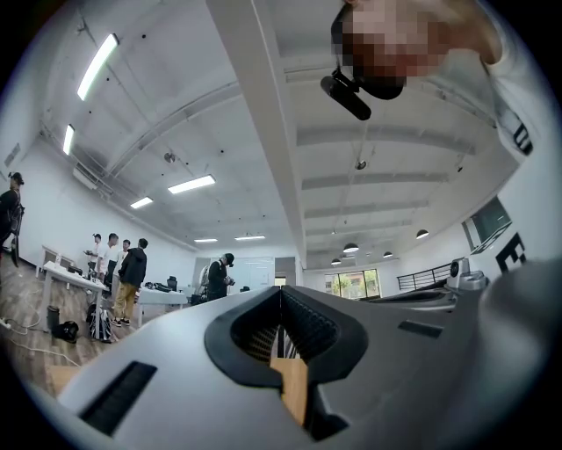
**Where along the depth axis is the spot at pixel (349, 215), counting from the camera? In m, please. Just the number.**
5.1

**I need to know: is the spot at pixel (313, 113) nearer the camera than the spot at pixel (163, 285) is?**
yep

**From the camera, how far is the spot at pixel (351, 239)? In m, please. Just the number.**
6.7

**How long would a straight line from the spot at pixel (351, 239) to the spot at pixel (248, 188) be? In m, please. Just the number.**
6.0

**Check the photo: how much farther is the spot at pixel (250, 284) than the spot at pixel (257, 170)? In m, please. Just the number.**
2.3

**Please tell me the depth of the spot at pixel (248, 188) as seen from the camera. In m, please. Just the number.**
3.8

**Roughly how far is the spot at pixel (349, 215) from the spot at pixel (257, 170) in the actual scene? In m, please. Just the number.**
4.0

